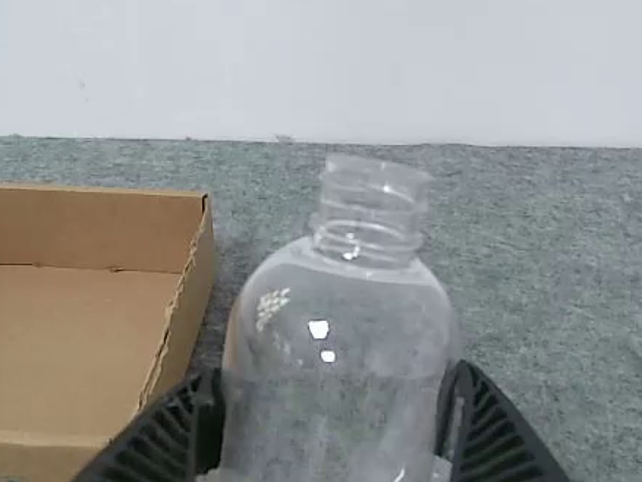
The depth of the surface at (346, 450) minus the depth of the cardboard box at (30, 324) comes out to -22 cm.
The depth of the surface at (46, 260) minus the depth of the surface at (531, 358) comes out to 5 cm.
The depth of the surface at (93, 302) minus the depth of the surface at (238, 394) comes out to 23 cm.
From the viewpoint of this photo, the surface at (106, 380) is 31 cm away.
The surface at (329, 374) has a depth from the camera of 12 cm.
